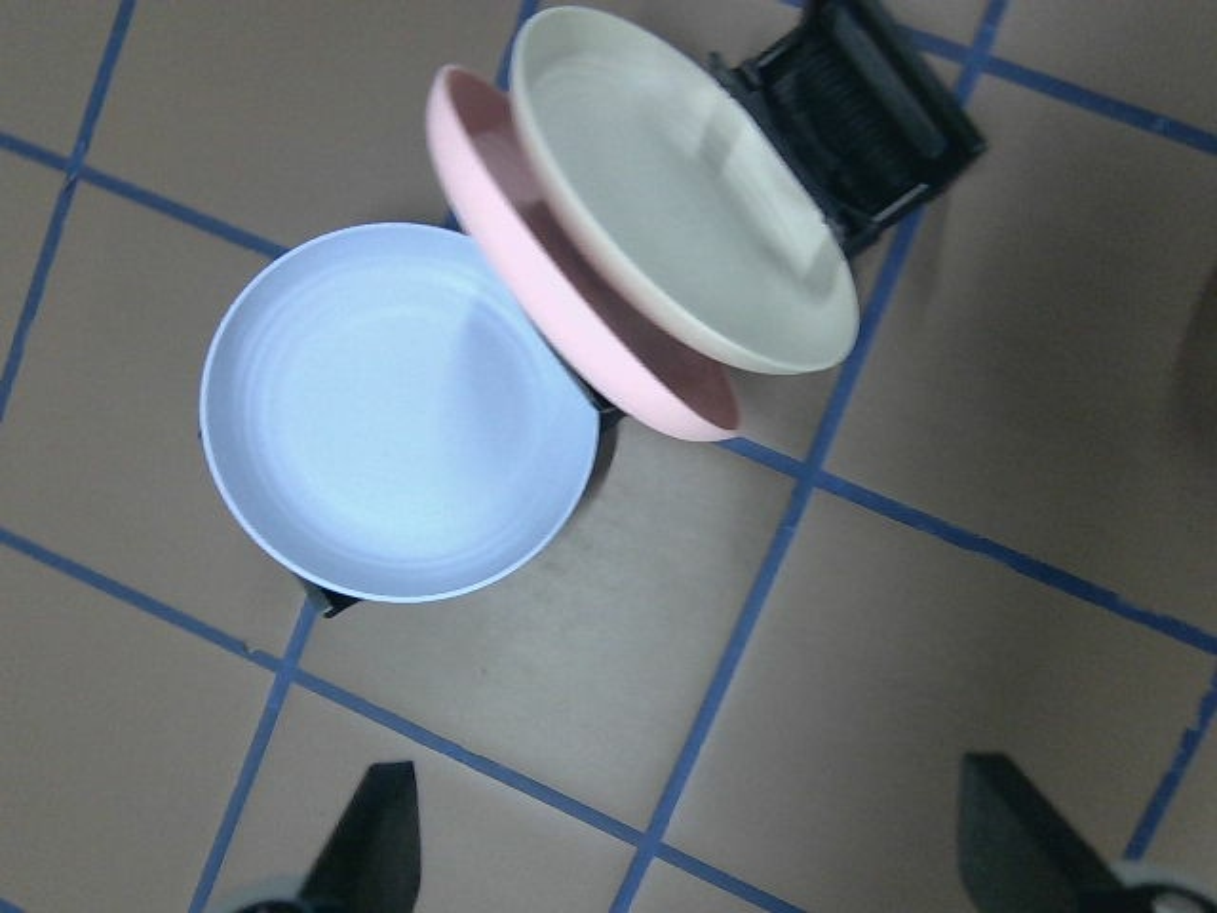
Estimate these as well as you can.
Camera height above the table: 48.6 cm
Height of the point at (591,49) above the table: 6.9 cm
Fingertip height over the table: 33.2 cm
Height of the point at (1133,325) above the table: 0.0 cm
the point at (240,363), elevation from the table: 4.0 cm
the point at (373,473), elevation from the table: 1.8 cm
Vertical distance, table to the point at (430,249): 2.0 cm
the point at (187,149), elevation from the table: 0.0 cm
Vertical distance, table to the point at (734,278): 6.4 cm
